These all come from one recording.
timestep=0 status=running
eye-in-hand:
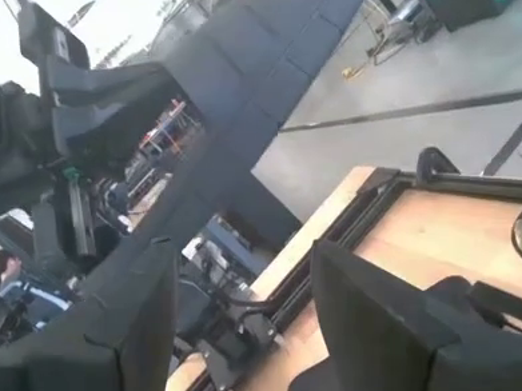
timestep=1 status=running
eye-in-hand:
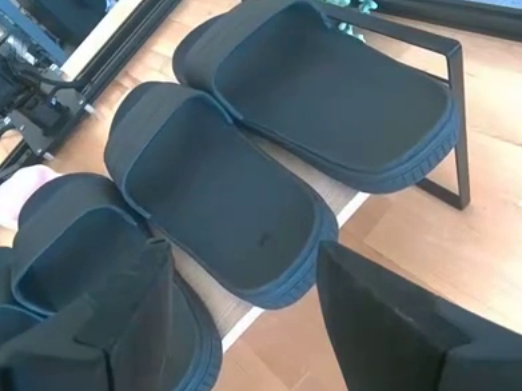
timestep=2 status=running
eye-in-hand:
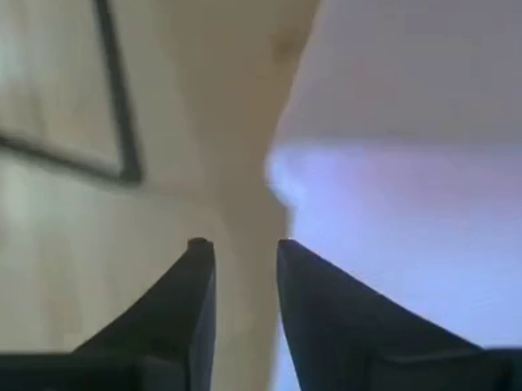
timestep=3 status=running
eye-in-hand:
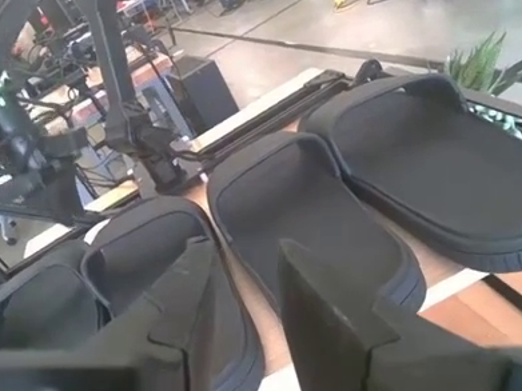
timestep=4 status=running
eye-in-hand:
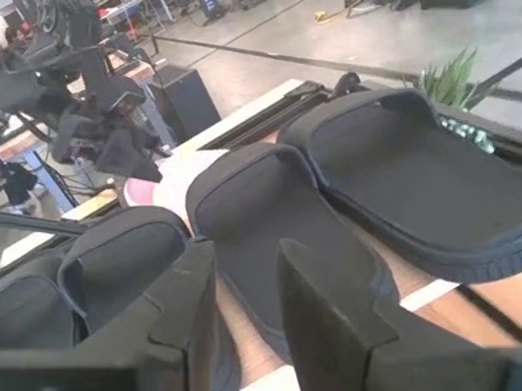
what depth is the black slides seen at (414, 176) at Around 10.8 in.
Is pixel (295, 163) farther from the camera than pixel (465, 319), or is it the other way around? Pixel (465, 319).
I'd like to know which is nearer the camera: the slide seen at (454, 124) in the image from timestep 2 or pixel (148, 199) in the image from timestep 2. The slide seen at (454, 124) in the image from timestep 2.
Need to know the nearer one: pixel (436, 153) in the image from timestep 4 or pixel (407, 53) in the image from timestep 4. Pixel (436, 153) in the image from timestep 4.
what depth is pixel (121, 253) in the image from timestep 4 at Around 11.3 in.
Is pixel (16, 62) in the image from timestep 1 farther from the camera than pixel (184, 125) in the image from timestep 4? No.
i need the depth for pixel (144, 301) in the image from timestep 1 Around 2.8 in.
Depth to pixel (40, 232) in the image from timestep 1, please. Around 11.6 in.
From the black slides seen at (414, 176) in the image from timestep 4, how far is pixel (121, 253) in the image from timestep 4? Around 7.8 in.
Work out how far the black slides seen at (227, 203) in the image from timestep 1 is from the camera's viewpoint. Around 10.6 in.
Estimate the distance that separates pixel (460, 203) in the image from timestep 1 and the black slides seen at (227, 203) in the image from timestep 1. Around 8.4 in.
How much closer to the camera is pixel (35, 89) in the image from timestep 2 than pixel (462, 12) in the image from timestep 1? 7.9 in.
